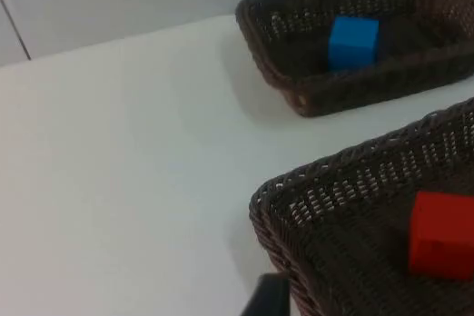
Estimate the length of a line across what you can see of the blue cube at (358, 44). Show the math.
Physical span ≈ 5.4 cm
Endpoints: (328, 44), (378, 44)
Apparent span = 378 - 328 = 50 px
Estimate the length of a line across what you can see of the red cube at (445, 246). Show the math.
Physical span ≈ 6.8 cm
Endpoints: (444, 278), (449, 194)
Apparent span = sqrt((449 - 444)^2 + (278 - 194)^2) = 84 px
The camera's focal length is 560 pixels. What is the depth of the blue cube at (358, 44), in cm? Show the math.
Distance = focal length * physical span / apparent span = 560 * 5.4 / 50 = 60.5 cm
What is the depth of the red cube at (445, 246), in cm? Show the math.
Distance = focal length * physical span / apparent span = 560 * 6.8 / 84 = 45.3 cm
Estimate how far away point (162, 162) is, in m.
0.587
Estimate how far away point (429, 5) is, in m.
0.727
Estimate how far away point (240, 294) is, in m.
0.468
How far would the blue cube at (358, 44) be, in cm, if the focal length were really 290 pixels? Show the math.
Distance = focal length * physical span / apparent span = 290 * 5.4 / 50 = 31.3 cm
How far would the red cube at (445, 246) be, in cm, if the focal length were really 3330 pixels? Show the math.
Distance = focal length * physical span / apparent span = 3330 * 6.8 / 84 = 269.6 cm
